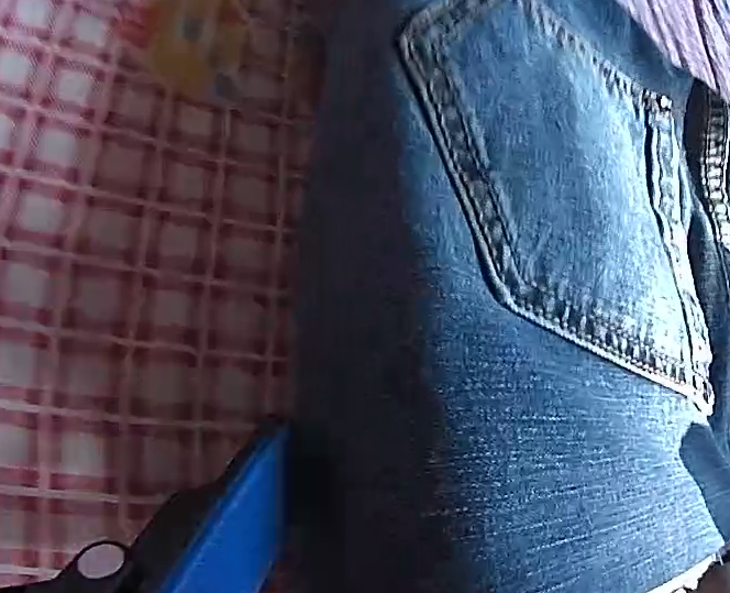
Can you tell how far pixel (x=685, y=489) is from the camera? A rough figure will do.
Answer: 16 cm
How far from the camera would you say pixel (x=79, y=68) is? A rough figure will do.
Answer: 14 cm
farther from camera: pixel (x=280, y=250) than pixel (x=14, y=559)? Yes or no?
Answer: yes
what depth is pixel (x=223, y=3) at
A rough figure will do.
Answer: 17 cm
How far from the camera would you say pixel (x=272, y=101) is? A rough figure will do.
Answer: 17 cm
Compute the depth of pixel (x=219, y=64) in camera coordinates. A rough figure will do.
Answer: 16 cm
